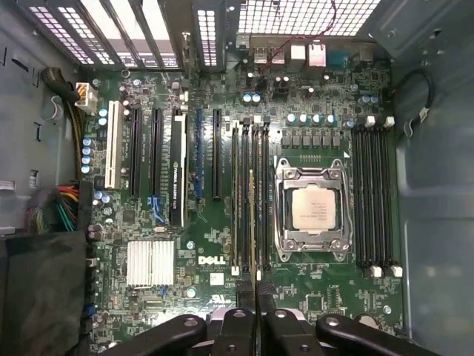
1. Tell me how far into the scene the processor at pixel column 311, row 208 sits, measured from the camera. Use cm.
Estimated at 28.9 centimetres.
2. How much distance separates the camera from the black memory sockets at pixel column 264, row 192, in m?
The camera is 0.293 metres from the black memory sockets at pixel column 264, row 192.
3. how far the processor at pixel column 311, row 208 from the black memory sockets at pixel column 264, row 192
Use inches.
1.9 inches or so.
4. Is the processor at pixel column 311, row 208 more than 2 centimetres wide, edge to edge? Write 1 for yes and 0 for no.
1
